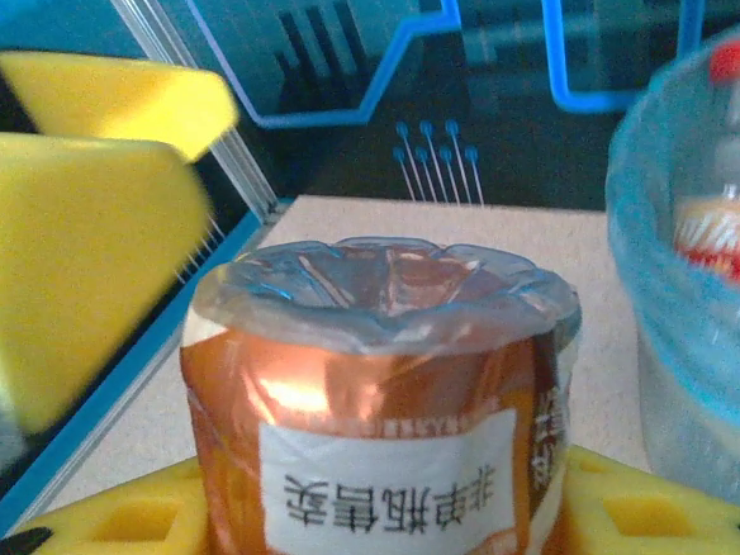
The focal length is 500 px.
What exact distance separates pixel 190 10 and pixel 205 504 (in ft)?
2.533

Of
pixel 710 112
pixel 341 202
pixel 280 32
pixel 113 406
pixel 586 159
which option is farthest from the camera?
pixel 341 202

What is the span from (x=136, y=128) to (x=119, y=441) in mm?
599

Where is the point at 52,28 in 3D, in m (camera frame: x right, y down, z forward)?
(-0.399, -0.313, 0.635)

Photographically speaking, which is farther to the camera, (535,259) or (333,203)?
(333,203)

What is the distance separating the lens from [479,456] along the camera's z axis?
5.5 cm

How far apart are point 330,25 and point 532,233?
0.356 m

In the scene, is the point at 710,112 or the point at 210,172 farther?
the point at 210,172

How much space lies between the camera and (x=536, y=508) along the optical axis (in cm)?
6.2

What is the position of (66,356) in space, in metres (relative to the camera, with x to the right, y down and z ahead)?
(-0.039, 0.010, 0.064)

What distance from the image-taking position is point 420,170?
0.706 m

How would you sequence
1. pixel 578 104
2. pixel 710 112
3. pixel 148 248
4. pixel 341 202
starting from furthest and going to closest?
pixel 341 202, pixel 578 104, pixel 710 112, pixel 148 248

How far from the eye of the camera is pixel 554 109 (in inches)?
21.33

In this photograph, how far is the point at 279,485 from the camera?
0.054m

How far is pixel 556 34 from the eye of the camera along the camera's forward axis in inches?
19.04

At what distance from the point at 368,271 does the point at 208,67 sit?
779mm

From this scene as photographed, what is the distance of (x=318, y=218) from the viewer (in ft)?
2.679

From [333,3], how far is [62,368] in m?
0.610

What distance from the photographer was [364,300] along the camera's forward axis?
8.4cm

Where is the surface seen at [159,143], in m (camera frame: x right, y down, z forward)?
(-0.030, -0.019, 0.072)

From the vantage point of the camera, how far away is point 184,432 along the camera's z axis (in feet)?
1.976

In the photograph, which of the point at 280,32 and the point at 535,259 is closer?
the point at 535,259

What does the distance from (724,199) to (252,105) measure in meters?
0.677
